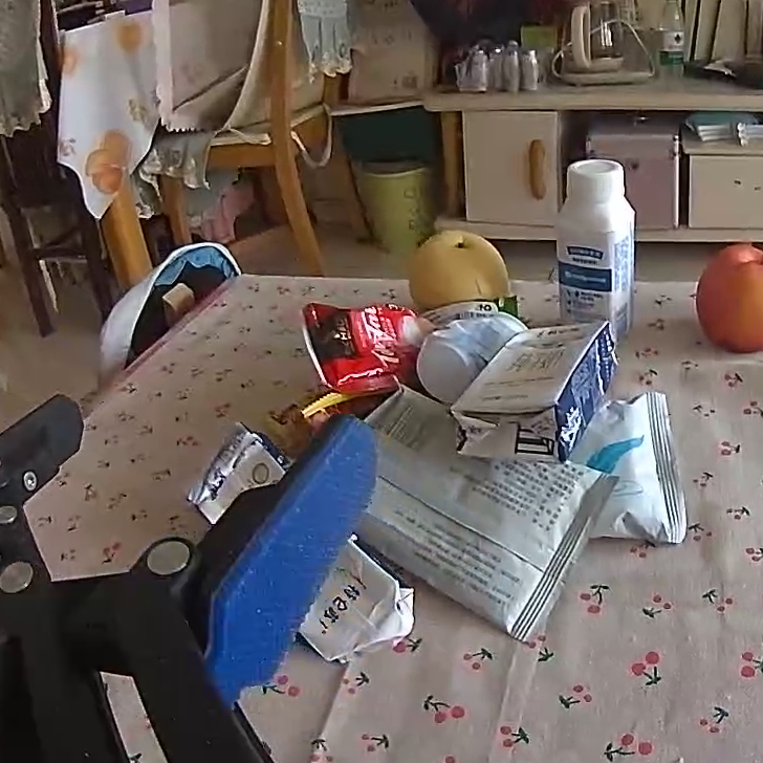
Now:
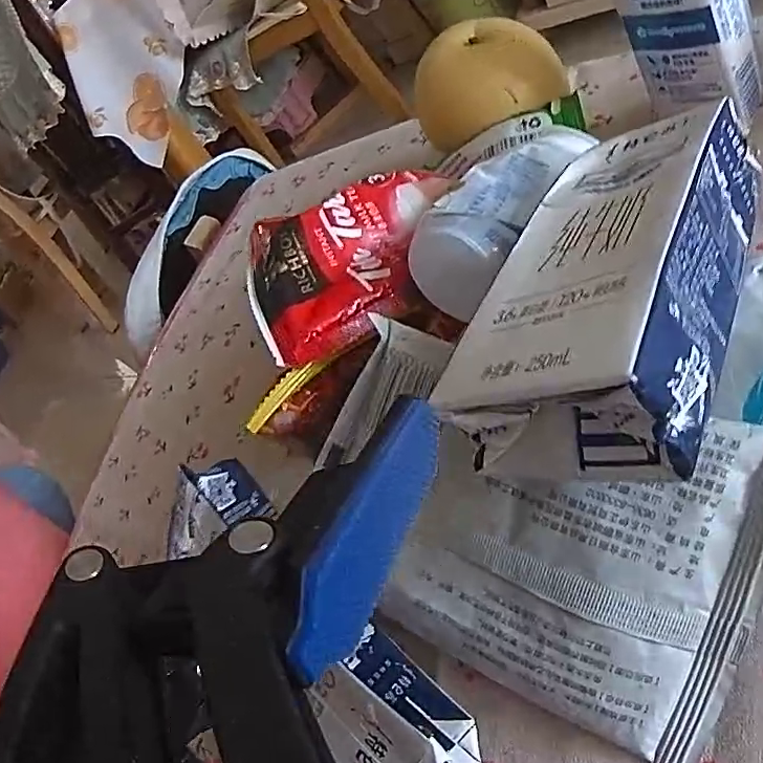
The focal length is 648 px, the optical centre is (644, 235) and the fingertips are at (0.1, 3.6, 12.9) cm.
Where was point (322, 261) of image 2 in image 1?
[359, 341]
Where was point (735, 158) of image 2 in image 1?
[606, 351]
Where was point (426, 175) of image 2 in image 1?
[417, 316]
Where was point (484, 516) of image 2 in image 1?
[443, 485]
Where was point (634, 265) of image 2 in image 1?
[556, 375]
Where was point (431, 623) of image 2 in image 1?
[395, 539]
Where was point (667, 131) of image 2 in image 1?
[572, 330]
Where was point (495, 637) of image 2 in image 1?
[435, 548]
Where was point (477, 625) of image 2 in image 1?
[425, 541]
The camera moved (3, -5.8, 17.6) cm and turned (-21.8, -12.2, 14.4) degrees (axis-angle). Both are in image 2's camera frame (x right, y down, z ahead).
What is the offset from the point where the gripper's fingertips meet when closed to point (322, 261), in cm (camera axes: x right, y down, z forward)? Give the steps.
In image 1: (359, 341)
Lens distortion: significant, but it mostly cancels in the depth
Without the rotation = (359, 341) rotated by (21.8, 12.2, -14.4) degrees = (515, 141)
Shift in x = 515 − 322 = 193 px
Pixels from centre = 515 − 644 = -129 px
Depth = (focal length × move right − pixels from centre × move ahead) ÷ shift = (648 × 3 − (-129) × 17.6) ÷ 193 = (1944 − (-2270.4)) ÷ 193 = 4214.4 ÷ 193 = 21.8 cm
Right of the camera ≈ -11.9 cm
Down from the camera ≈ 0.9 cm
From the fingertips = (right, down, depth) − fingertips = (-11.9, 0.9, 21.8) − (0.1, 3.6, 12.9) = (-12.0, -2.7, 8.9) cm
Between the fingers? no
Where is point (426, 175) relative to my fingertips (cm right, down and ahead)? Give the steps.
In image 1: (417, 316)
Lens distortion: small
Without the rotation = (417, 316) rotated by (21.8, 12.2, -14.4) degrees = (557, 105)
Shift in x = 557 − 426 = 131 px
Pixels from centre = 557 − 644 = -87 px
Depth = (focal length × move right − pixels from centre × move ahead) ÷ shift = (648 × 3 − (-87) × 17.6) ÷ 131 = (1944 − (-1531.2)) ÷ 131 = 3475.2 ÷ 131 = 26.5 cm
Right of the camera ≈ -9.4 cm
Down from the camera ≈ -2.6 cm
From the fingertips = (right, down, depth) − fingertips = (-9.4, -2.6, 26.5) − (0.1, 3.6, 12.9) = (-9.5, -6.2, 13.6) cm
Between the fingers? no
